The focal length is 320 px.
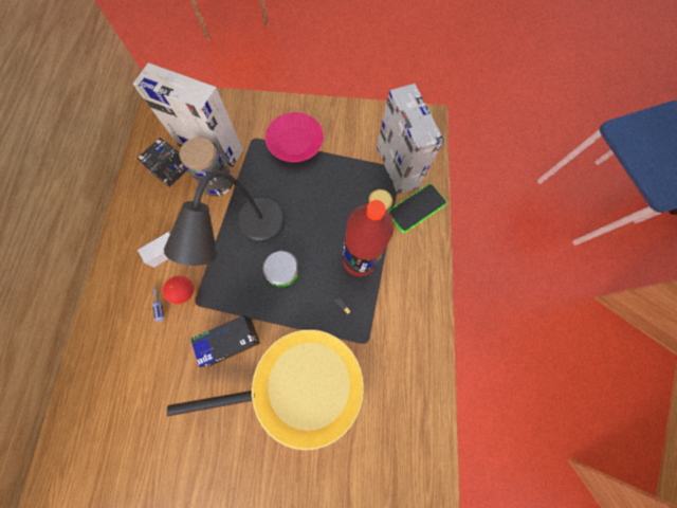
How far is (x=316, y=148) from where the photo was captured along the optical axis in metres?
0.892

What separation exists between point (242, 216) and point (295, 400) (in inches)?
18.25

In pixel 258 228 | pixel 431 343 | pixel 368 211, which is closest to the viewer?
pixel 368 211

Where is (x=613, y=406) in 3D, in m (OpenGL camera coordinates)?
(1.255, -0.699, -1.475)

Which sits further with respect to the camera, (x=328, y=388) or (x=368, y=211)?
(x=328, y=388)

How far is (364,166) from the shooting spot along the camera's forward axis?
902 mm

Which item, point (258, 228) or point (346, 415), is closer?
point (346, 415)

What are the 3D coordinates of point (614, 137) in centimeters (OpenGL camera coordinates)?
(114.9, 48.7, -134.6)

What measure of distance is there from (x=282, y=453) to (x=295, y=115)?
0.855 metres

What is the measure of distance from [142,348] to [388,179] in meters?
0.746

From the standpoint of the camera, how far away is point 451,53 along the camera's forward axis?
204.8cm

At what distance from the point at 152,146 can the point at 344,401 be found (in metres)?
0.774

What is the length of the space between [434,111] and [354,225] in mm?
595

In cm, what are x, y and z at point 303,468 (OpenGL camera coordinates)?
(-7.6, -45.8, -69.1)

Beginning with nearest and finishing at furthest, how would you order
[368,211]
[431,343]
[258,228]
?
[368,211], [431,343], [258,228]

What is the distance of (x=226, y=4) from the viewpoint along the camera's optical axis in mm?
2118

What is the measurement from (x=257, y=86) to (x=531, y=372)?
2130mm

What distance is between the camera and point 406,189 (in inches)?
34.42

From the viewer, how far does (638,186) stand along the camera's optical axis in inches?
51.20

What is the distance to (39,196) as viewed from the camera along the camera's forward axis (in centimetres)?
65.4

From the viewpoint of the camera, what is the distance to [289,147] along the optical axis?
909mm

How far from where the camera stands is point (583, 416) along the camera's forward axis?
1.461 meters
